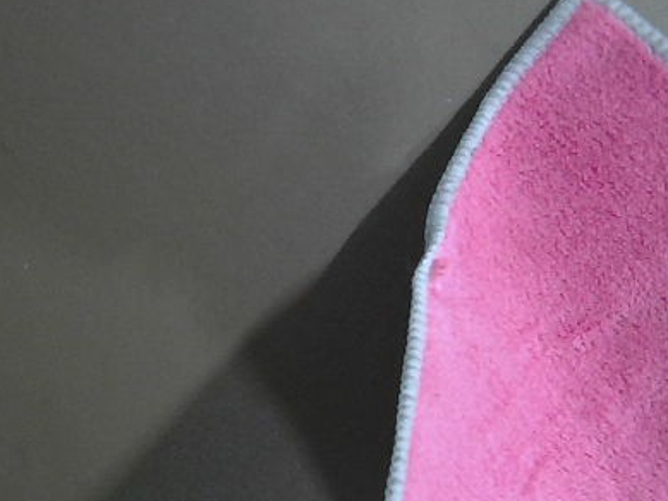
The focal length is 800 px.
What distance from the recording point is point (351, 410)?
255mm

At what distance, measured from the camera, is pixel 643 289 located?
0.26 metres

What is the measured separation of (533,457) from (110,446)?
132 mm

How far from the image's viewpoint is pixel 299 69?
248 mm

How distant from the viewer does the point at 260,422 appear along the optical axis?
0.25 metres

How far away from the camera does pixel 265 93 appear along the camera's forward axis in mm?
247

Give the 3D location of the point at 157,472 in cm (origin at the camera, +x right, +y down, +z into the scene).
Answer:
(-5.6, 7.1, 25.0)

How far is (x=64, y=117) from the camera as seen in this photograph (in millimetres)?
241

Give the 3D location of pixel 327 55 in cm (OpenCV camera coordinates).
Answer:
(-0.2, -6.0, 24.8)

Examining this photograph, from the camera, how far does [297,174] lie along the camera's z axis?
0.25 metres

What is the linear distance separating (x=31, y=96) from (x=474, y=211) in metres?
0.14

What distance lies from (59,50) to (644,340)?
204 mm

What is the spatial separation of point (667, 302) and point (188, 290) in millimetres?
153

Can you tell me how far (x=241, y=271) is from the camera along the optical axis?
0.818ft

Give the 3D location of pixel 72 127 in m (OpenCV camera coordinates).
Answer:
(-0.079, -0.037, 0.241)

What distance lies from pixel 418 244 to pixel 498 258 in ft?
0.08

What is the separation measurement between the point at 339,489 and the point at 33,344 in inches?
4.23

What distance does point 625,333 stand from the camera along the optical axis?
10.19 inches
